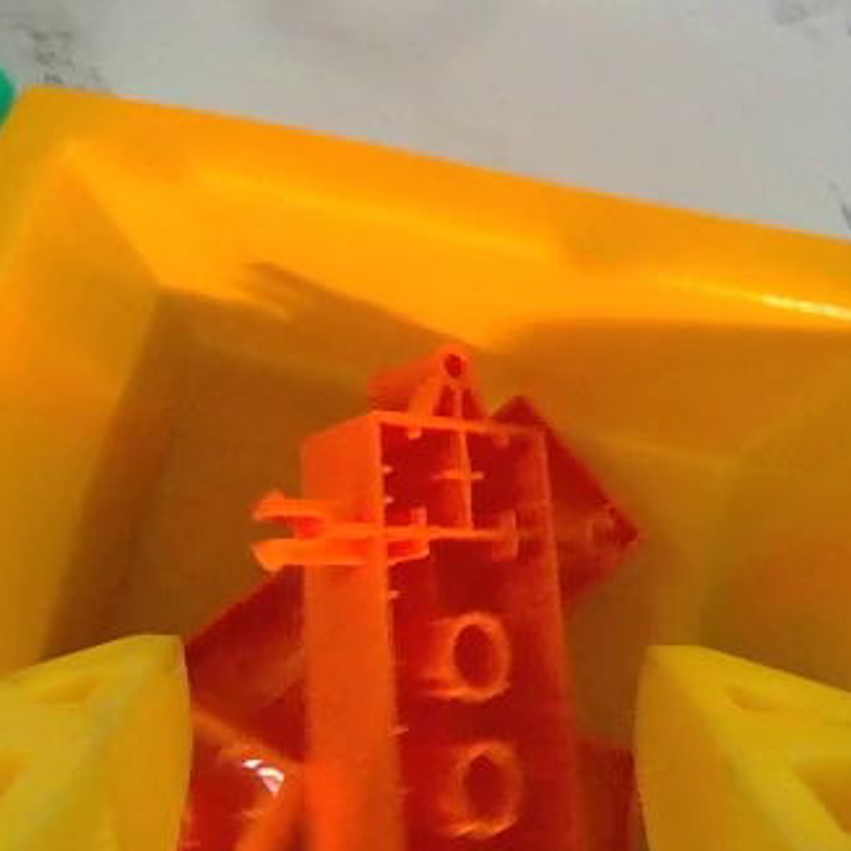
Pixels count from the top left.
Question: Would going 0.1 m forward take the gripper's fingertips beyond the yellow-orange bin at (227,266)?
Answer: yes

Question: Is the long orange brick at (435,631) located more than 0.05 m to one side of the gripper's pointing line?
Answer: no

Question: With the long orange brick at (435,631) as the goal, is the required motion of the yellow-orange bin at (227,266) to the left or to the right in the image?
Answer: right

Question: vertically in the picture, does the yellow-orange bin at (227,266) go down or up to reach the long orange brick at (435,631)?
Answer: down

